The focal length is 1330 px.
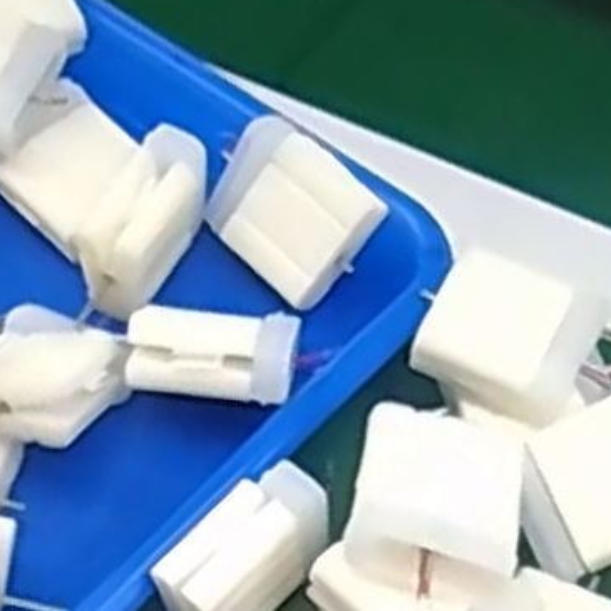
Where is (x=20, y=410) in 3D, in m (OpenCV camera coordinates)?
(-0.078, 0.029, 0.368)

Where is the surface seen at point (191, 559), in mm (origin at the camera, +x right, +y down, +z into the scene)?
(-29, 65, 337)

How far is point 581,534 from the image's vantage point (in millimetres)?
362

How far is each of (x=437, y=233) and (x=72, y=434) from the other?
0.13 meters

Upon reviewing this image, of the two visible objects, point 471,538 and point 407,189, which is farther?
point 407,189

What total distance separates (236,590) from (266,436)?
0.05 m

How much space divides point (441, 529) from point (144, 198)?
139mm

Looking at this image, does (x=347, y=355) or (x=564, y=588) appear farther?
(x=347, y=355)

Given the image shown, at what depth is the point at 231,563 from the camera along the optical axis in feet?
1.11

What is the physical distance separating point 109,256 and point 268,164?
61 millimetres

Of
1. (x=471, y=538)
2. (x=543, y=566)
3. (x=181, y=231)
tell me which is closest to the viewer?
(x=471, y=538)

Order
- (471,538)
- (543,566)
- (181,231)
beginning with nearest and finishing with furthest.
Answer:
(471,538) < (543,566) < (181,231)

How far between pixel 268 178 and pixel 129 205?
48mm

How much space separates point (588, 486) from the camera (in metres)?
0.37

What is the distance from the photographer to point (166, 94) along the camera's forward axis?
464mm

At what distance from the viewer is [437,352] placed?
1.264 ft

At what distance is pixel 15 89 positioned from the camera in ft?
1.39

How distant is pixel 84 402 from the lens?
369mm

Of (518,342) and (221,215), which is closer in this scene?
(518,342)

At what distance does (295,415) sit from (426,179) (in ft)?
0.32

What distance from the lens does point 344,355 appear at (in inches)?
15.40

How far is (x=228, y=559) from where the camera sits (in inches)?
13.27

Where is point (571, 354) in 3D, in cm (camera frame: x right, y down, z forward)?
(7.7, 1.4, 38.4)
